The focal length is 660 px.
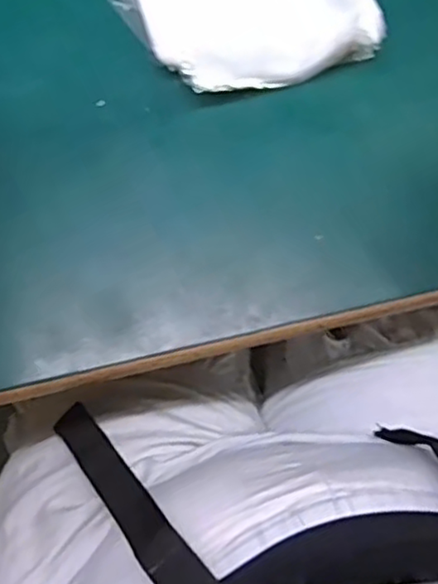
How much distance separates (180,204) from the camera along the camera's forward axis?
355mm

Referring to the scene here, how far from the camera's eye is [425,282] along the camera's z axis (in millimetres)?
365

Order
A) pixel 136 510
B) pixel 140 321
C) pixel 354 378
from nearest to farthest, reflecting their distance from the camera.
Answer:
1. pixel 140 321
2. pixel 136 510
3. pixel 354 378

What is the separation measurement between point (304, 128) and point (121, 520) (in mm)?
244

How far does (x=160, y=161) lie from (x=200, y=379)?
19.8 centimetres

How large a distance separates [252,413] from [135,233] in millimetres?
217

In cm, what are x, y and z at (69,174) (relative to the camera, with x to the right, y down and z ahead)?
(-8.3, -6.6, 35.3)

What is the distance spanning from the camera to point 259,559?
33.9cm

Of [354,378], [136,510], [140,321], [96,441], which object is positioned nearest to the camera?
[140,321]

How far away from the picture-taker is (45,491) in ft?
1.452

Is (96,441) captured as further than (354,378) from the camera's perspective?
No

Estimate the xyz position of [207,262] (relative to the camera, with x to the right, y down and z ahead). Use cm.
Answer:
(-0.7, -1.7, 35.2)

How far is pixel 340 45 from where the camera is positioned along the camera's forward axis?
0.359 m

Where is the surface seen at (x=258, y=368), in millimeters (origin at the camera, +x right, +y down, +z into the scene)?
(31, 60, 553)

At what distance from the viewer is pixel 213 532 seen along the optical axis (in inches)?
13.71

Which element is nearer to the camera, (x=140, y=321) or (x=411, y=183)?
(x=140, y=321)

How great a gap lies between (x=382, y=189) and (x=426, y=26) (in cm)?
10.4

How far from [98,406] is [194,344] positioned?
137 mm

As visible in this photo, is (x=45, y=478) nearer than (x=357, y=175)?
No

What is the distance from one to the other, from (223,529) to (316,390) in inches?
6.55

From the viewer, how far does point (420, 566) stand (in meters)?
0.322

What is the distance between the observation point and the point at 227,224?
354 mm

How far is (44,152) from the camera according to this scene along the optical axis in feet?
1.161
